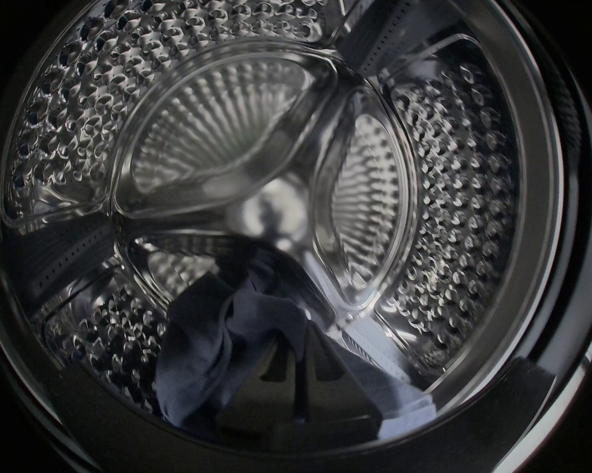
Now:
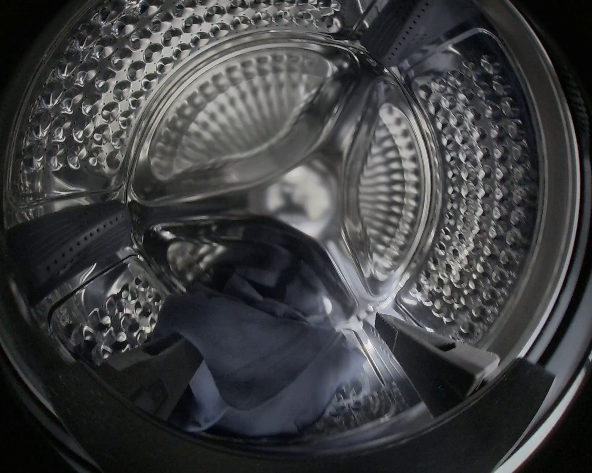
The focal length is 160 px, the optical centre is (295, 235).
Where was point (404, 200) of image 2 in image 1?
[382, 210]
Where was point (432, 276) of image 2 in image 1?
[409, 286]
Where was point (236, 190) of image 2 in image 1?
[215, 205]
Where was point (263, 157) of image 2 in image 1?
[239, 172]
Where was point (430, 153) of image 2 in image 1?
[408, 163]
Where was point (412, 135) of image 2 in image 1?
[390, 145]
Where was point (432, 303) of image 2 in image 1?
[409, 312]
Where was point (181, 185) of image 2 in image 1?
[162, 198]
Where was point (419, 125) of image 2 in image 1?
[397, 136]
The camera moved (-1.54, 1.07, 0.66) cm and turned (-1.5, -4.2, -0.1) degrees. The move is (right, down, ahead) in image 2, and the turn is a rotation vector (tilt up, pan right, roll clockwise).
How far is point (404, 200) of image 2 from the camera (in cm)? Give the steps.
Same point in image 1: (382, 210)
Lens distortion: too large to triangulate
Depth by eye: about 23.5 cm
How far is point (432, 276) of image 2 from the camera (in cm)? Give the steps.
Same point in image 1: (409, 286)
Lens distortion: too large to triangulate
Depth by eye: about 20.1 cm
